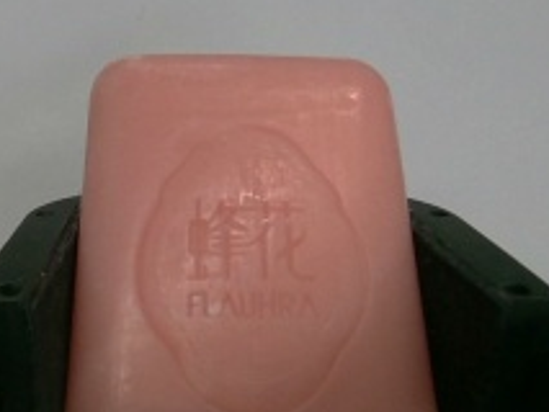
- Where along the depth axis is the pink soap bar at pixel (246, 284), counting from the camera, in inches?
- Roughly 2.7 in.
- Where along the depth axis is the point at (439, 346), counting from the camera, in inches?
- Roughly 3.1 in.
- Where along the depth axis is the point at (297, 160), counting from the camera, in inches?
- Roughly 3.0 in.
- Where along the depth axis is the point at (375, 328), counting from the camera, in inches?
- Roughly 2.9 in.
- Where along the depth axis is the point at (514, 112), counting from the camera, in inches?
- Roughly 9.0 in.
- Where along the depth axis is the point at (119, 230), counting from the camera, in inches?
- Roughly 2.7 in.
